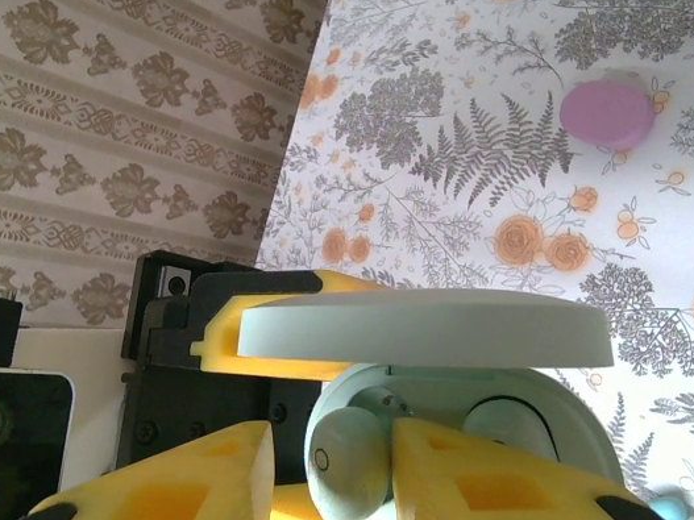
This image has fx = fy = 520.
Q1. Which one is deeper in the image, the pink case at pixel 609,111 or point 59,200?
A1. point 59,200

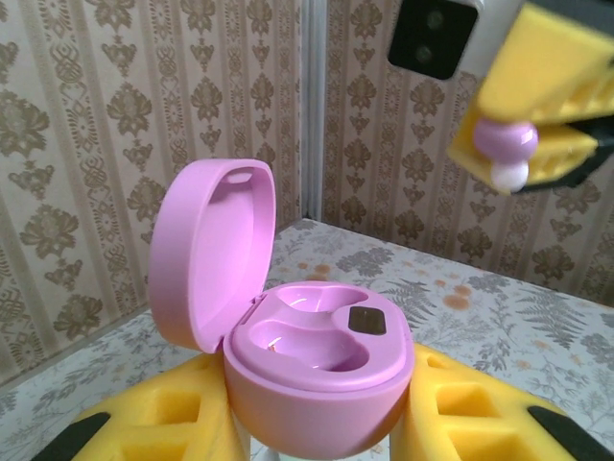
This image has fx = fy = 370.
Q2. Which one is deeper in the image, point 393,214 or the pinkish earbud at pixel 507,147?
A2. point 393,214

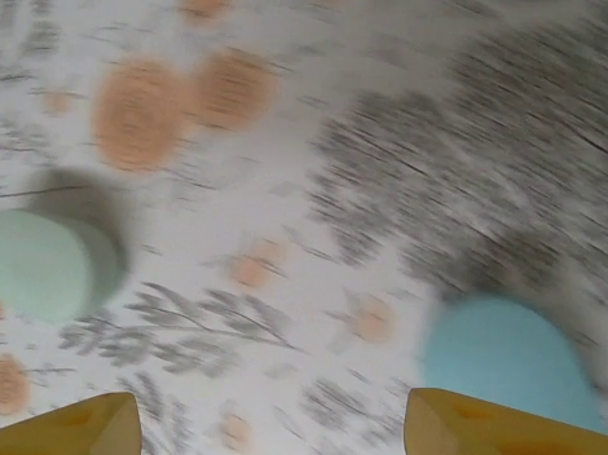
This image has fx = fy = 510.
Q3. Which one is deeper in the image, point 485,213 or the pale blue case at pixel 509,358?
A3. point 485,213

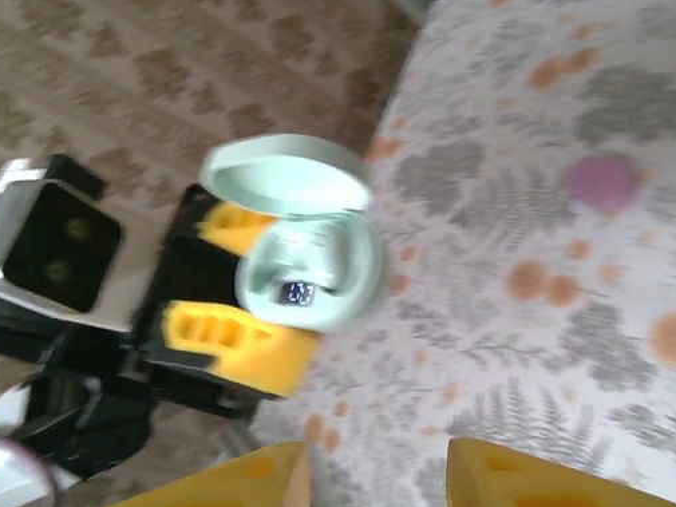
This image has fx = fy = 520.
Q4. Which one is deeper in the image, point 479,109 or the case at pixel 315,272?
A4. point 479,109

